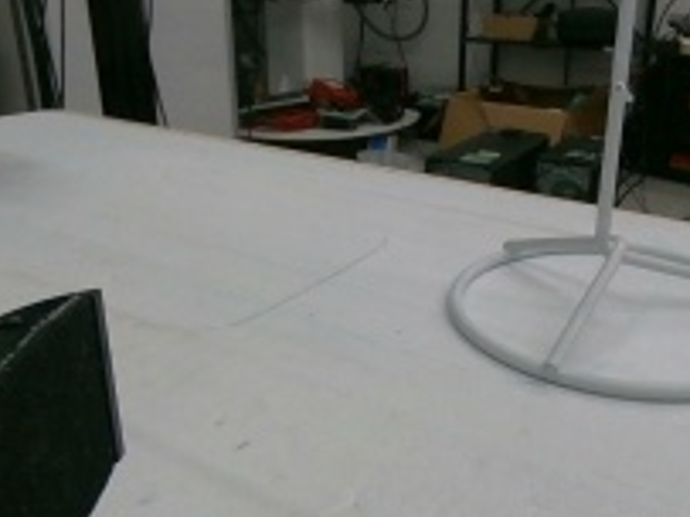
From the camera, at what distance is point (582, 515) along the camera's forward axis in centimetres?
18.8

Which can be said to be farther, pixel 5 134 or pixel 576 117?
pixel 576 117

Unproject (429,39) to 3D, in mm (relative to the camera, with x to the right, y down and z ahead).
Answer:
(413, -1053, 3579)

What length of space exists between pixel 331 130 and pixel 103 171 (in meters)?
2.578

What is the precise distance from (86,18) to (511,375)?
1414 millimetres

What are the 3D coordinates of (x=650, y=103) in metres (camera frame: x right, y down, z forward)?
(1.131, -0.572, 2.687)

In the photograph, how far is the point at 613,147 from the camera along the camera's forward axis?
277mm

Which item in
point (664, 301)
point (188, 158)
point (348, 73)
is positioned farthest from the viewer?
point (348, 73)

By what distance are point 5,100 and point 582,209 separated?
2249mm

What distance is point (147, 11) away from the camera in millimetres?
1473

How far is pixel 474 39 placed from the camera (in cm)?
320.2

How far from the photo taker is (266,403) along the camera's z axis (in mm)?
242

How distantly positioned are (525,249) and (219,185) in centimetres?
21.4

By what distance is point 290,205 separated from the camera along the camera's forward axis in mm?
435

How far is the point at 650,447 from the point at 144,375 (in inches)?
6.61

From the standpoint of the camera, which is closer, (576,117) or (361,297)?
(361,297)

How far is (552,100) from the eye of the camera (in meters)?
2.737

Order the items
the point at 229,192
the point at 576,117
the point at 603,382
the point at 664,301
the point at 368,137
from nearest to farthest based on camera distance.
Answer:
the point at 603,382, the point at 664,301, the point at 229,192, the point at 576,117, the point at 368,137

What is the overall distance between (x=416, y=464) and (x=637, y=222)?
0.247 metres

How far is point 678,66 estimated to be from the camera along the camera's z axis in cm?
259.5

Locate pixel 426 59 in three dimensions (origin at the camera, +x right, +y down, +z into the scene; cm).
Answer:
(40.2, -96.6, 362.1)

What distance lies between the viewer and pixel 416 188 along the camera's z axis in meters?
0.465

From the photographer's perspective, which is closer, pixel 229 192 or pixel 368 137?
pixel 229 192
